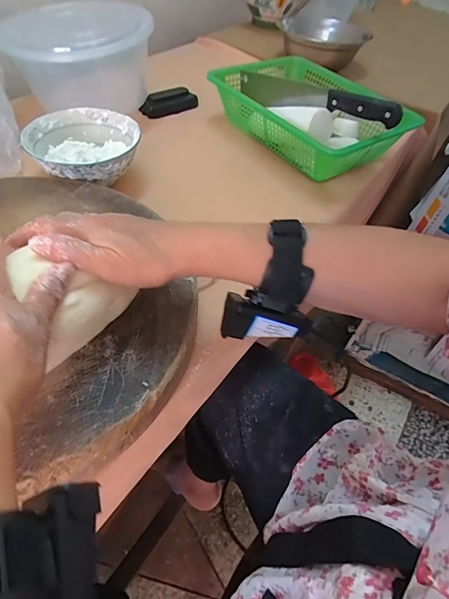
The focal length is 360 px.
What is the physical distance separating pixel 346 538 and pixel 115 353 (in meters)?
0.229

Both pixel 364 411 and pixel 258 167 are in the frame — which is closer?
pixel 258 167

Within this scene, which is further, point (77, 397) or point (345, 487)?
point (345, 487)

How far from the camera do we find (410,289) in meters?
0.265

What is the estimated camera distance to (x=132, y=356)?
301mm

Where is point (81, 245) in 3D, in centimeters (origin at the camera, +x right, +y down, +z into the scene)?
(-10.1, -3.8, 25.5)

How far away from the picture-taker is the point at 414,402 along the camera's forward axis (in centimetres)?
110.3

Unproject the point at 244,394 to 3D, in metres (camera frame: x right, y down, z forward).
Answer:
(0.025, 0.117, 0.443)

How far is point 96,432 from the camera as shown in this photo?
260mm

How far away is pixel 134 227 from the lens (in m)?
0.270

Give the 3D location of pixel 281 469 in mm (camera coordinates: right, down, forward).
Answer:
(64, 191, 408)

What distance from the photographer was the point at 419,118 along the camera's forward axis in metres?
0.563

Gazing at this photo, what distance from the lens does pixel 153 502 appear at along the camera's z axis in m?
0.896

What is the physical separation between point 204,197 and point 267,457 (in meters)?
0.397

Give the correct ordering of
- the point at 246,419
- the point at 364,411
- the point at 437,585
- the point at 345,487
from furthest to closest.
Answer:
1. the point at 364,411
2. the point at 246,419
3. the point at 345,487
4. the point at 437,585

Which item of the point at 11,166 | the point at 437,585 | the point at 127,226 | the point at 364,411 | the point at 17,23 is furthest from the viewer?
the point at 364,411

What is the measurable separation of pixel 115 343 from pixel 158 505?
0.756m

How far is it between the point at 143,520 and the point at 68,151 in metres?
0.820

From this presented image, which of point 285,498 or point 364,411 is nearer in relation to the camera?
point 285,498

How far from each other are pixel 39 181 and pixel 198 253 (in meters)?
0.284

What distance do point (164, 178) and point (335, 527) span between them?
523 millimetres

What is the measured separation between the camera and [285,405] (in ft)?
1.419

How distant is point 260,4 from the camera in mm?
917
